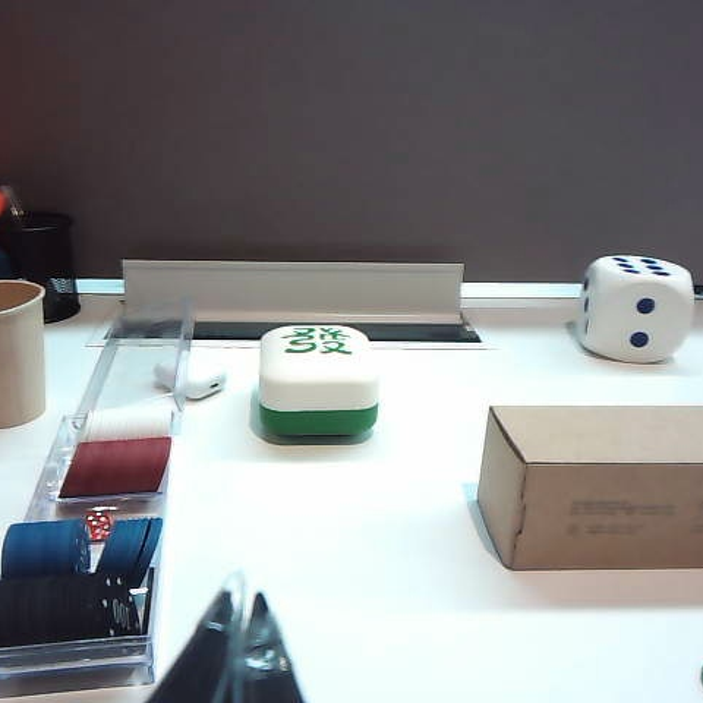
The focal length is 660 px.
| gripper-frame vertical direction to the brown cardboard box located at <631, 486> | down |
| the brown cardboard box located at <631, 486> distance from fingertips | 12.1 in |
